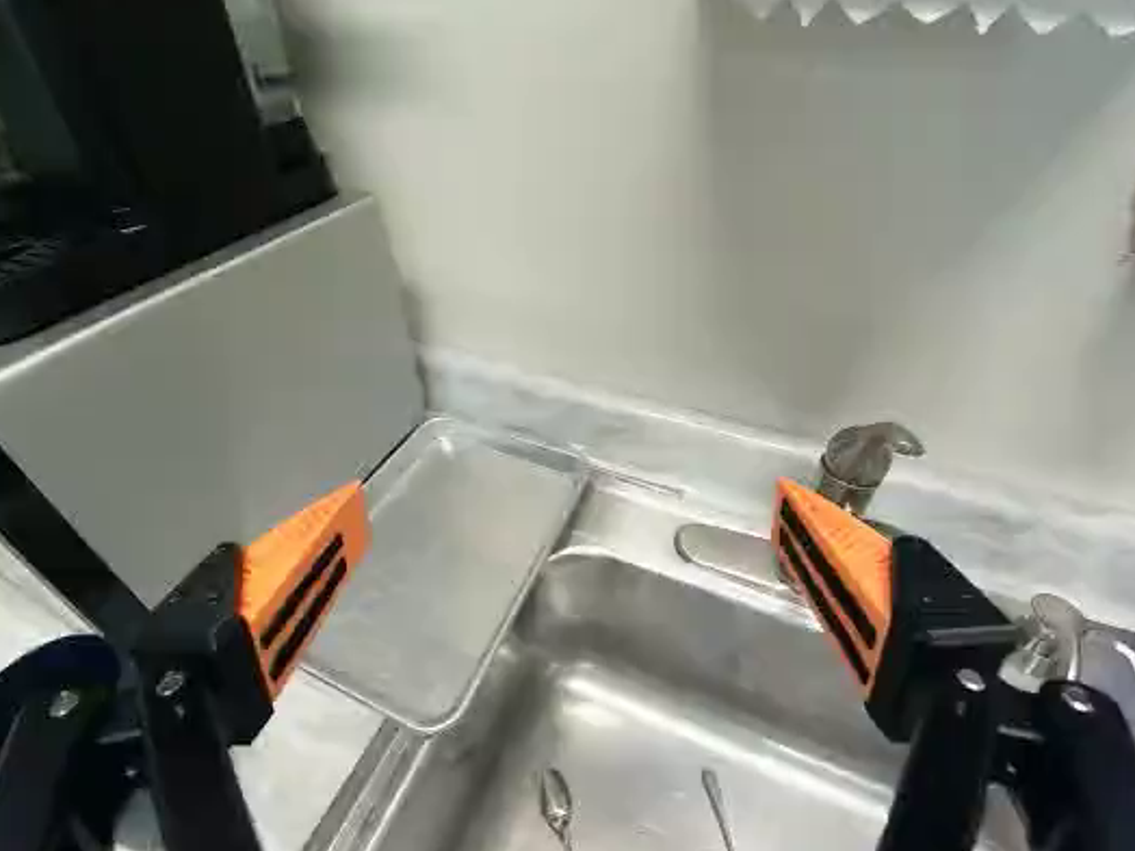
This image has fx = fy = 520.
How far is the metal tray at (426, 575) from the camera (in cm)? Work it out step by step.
Real size ≈ 31.7 cm
Edge pixels: (359, 698), (503, 436)
Size in pixels = √((503 - 359)² + (698 - 436)²) = 299 px
Distance = focal length · real size / size in pixels = 520 · 31.7 / 299 = 55.1 cm
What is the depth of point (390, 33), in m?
0.48
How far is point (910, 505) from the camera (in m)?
0.53
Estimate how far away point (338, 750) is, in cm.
41.1
